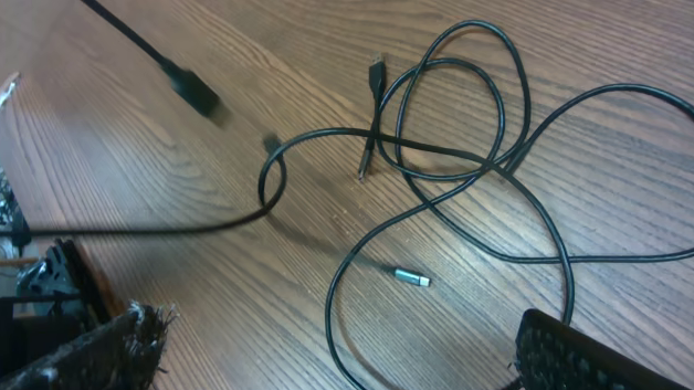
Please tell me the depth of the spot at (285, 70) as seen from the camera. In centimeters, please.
40.6 centimeters
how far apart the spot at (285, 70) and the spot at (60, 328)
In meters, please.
0.364 meters
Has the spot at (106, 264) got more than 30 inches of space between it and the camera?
No
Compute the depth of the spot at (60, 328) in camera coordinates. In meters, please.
0.367 meters
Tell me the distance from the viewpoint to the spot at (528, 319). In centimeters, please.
9.0 centimeters
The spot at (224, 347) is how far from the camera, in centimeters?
35.4 centimeters
